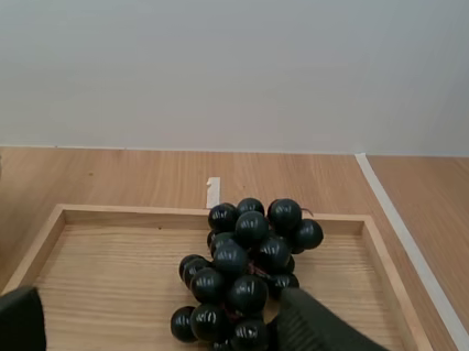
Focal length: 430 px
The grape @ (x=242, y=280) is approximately 19 millimetres in width.
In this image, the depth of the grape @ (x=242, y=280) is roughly 233 millimetres.
